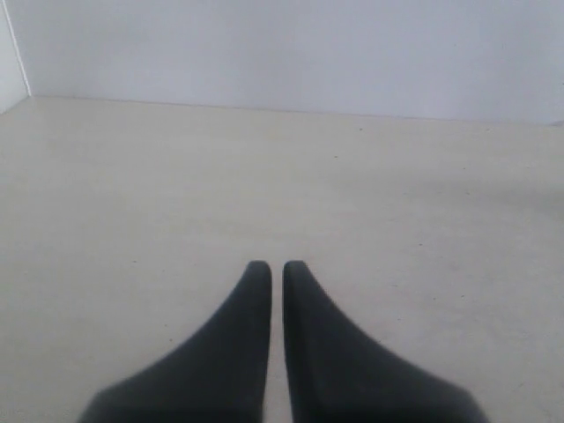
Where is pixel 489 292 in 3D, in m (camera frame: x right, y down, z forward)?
(0.172, 0.083, 0.361)

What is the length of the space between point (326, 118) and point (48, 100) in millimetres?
405

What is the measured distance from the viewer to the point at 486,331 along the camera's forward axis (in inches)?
12.87

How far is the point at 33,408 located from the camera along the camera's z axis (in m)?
0.264

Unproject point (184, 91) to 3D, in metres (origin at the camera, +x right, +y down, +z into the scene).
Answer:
(-0.139, -0.146, 0.631)

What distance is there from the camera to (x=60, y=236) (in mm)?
392

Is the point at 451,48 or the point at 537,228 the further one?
the point at 451,48

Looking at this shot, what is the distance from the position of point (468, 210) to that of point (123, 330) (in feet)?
1.149

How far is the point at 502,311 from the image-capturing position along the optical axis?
0.344 metres

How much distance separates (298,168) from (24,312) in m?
0.304

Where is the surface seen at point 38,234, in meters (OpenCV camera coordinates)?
(-0.217, 0.039, 0.393)

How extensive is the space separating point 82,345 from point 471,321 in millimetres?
283

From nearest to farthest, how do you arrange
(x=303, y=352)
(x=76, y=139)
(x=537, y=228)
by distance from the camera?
(x=303, y=352)
(x=537, y=228)
(x=76, y=139)

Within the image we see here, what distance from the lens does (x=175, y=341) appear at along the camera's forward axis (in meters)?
0.306

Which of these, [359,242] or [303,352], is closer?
[303,352]

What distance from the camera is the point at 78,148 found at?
1.722 ft

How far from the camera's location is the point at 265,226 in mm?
417

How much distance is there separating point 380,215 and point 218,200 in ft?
0.547

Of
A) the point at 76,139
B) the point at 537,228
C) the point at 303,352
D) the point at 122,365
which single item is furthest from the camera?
the point at 76,139

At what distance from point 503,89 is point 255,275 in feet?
2.047

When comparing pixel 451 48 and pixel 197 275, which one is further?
pixel 451 48

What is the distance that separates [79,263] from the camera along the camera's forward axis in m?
0.365

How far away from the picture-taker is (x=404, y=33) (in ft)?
1.880
